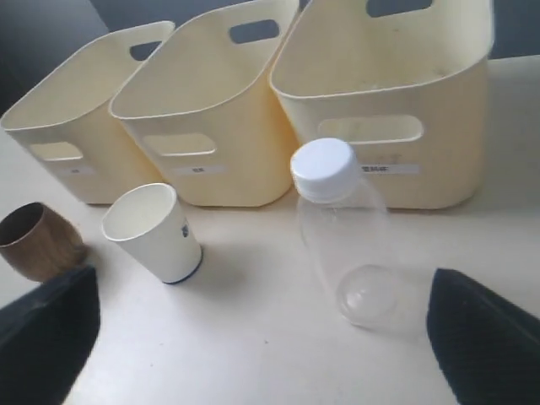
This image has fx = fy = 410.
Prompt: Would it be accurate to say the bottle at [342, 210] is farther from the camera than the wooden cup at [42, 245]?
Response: No

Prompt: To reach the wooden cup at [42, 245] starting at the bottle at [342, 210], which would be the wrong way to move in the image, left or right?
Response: Right

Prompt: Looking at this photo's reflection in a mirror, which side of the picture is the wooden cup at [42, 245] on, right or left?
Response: Right

